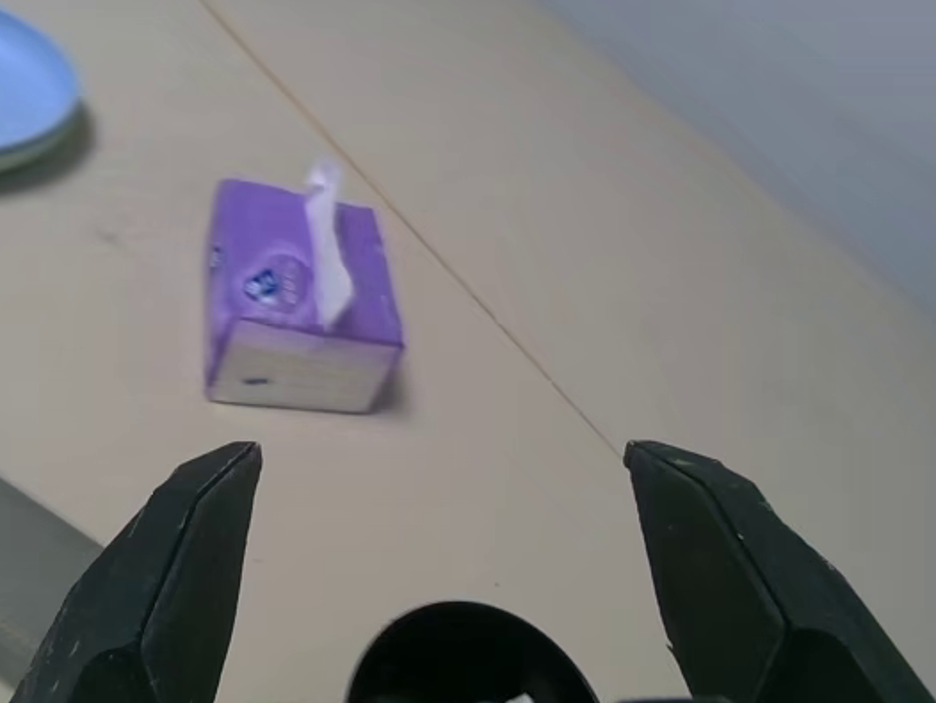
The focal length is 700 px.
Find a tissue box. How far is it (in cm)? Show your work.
Location: (271, 351)
Edge pixels: (297, 406), (311, 218)
Size in the image = sqrt((311 - 297)^2 + (406 - 218)^2) = 189 px
Real size: about 10.6 cm
Distance = focal length * real size / size in the image = 700 * 10.6 / 189 = 39.3 cm
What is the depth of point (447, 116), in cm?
72.0
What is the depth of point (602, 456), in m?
0.471
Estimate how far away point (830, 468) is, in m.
0.564
